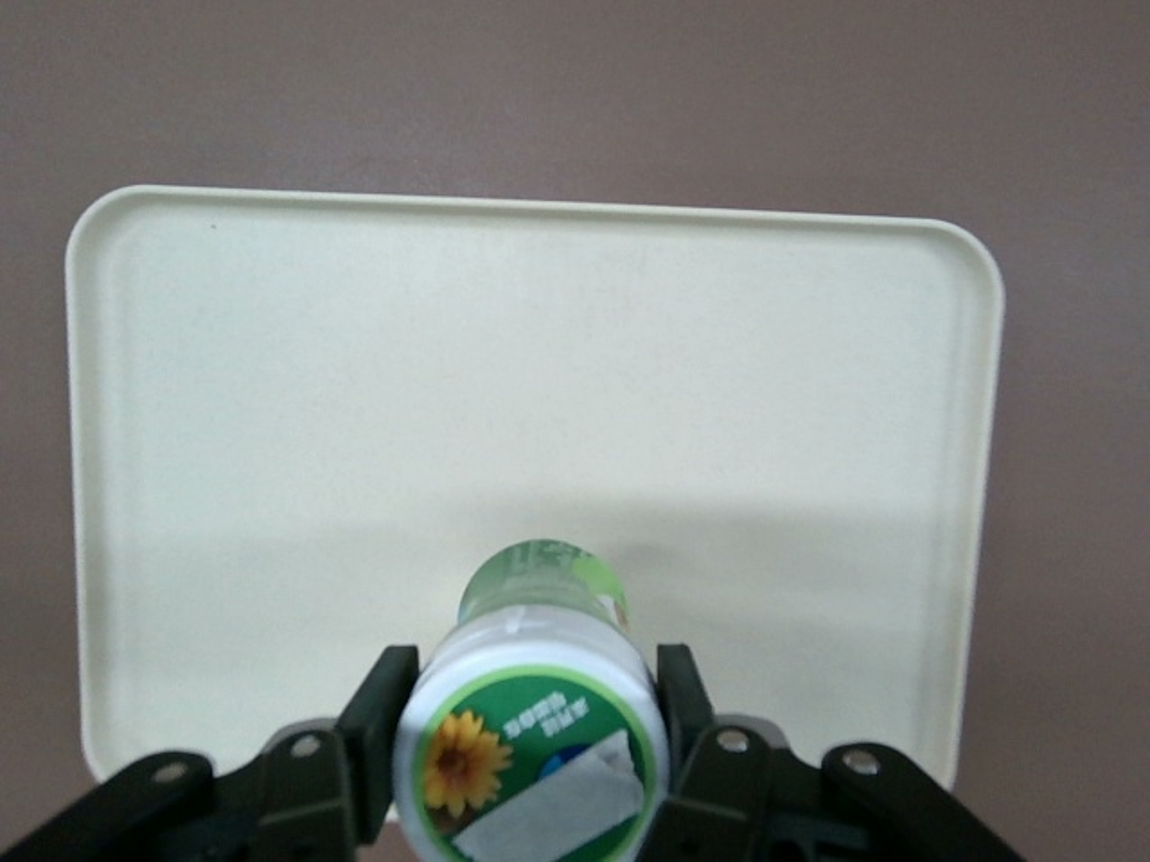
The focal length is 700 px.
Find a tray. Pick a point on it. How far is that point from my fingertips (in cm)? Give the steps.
Where the fingertips would meet: at (540, 670), depth ≈ 15.5 cm
Tray: at (342, 395), depth ≈ 29.9 cm
Forward = object depth − fingertip depth = 29.9 − 15.5 = 14.4 cm
Right of the fingertips ≈ -9.5 cm
Down from the fingertips ≈ -6.9 cm
Distance = √(forward² + right² + down²) = √(14.4² + (-9.5)² + (-6.9)²) = 18.6 cm
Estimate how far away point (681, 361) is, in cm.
29.8
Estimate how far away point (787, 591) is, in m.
0.307
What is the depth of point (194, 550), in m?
0.305
